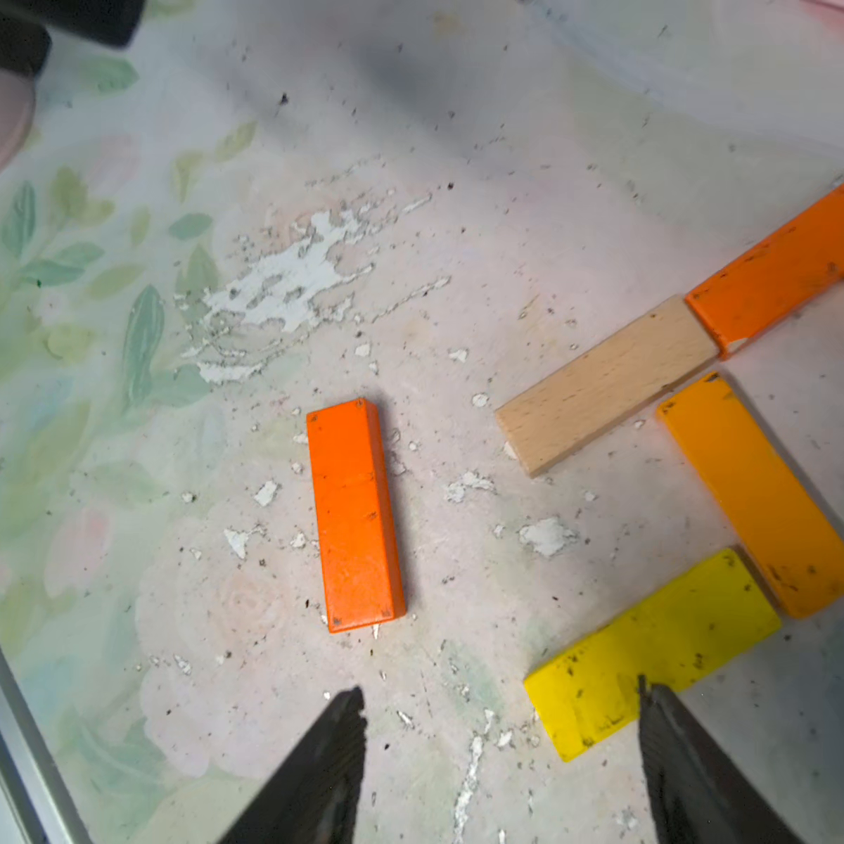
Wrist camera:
Measured across, the tan bar comes to 3.1 centimeters.
Looking through the camera, the tan bar is about 19.4 centimeters away.
Lengthwise, the tan bar comes in at around 9.0 centimeters.
